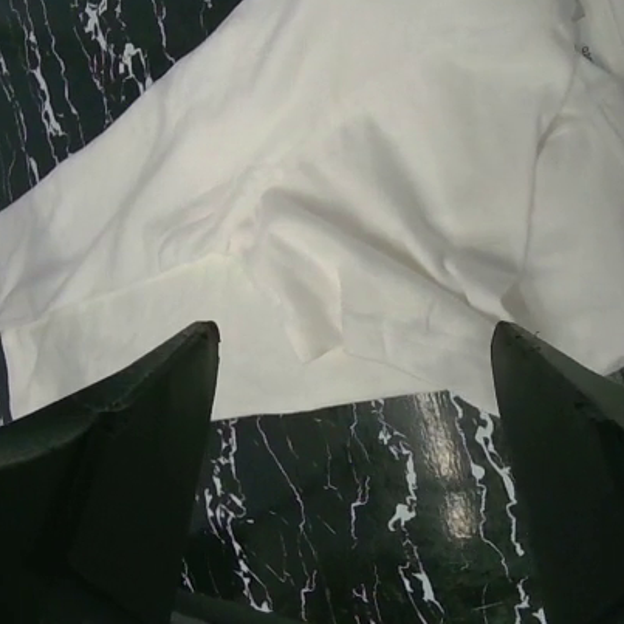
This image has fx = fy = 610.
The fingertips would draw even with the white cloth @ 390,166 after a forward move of thirteen centimetres.
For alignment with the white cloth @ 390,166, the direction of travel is right.
